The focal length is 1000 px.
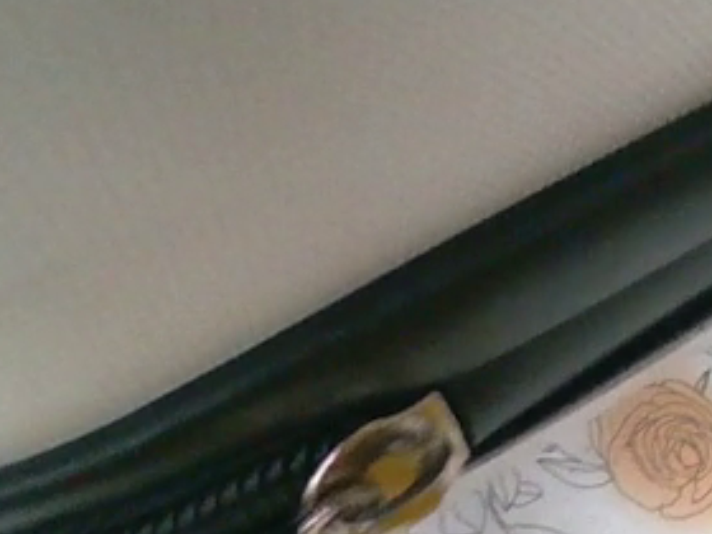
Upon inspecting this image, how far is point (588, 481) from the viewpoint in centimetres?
18.2

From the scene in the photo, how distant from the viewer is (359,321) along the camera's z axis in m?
0.093

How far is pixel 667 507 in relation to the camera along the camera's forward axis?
179 mm

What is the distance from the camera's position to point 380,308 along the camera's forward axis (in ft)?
0.305

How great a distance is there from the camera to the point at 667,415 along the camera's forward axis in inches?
7.33

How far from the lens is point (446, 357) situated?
0.094m

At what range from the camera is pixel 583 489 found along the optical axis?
18.1 cm
